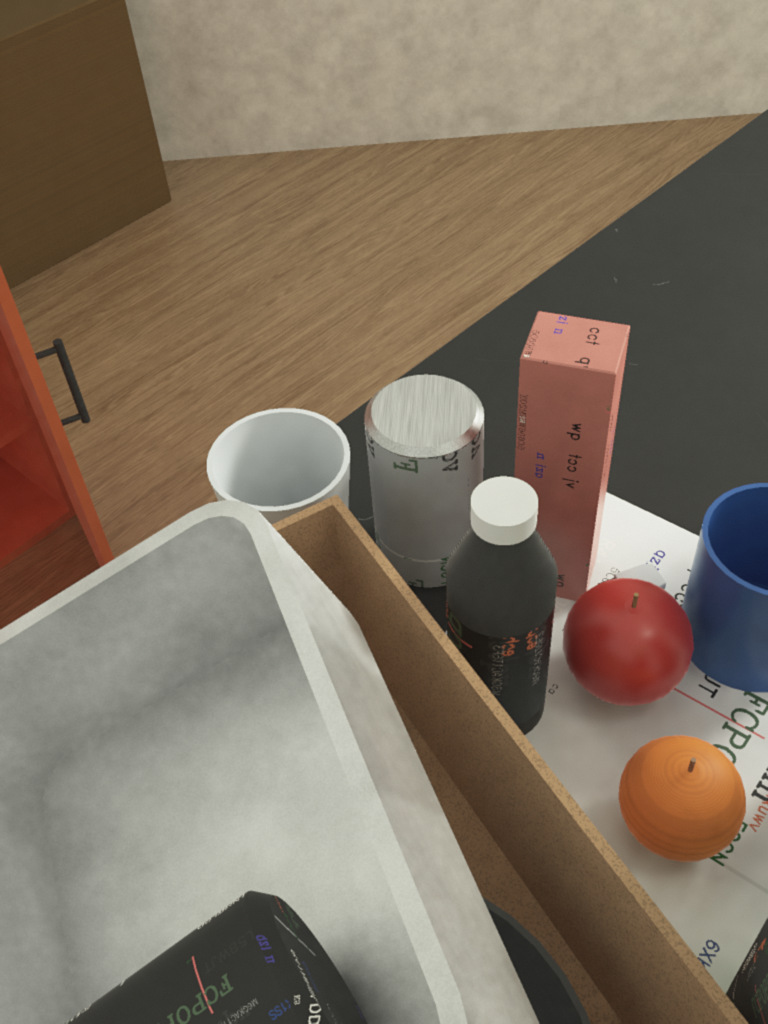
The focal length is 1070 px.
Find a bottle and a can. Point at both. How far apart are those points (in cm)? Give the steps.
Bottle: at (504, 598), depth ≈ 49.4 cm
Can: at (423, 472), depth ≈ 57.7 cm
Offset across the image ≈ 7.0 cm
Depth offset = 57.7 - 49.4 = 8.3 cm
Distance = √(offset across the image² + depth offset²) = √(7.0² + 8.3²) = 10.9 cm
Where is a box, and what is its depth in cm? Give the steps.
Position in the image: (569, 434)
Opposite edges: (516, 450), (609, 463)
Size in pixels = √((609 - 516)² + (463 - 450)²) = 94 px
Physical size ≈ 4.9 cm
Depth = focal length × physical size / size in pixels = 1070 × 4.9 / 94 = 55.8 cm
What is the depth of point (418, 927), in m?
0.314
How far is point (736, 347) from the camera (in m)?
0.791
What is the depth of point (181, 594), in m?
0.469
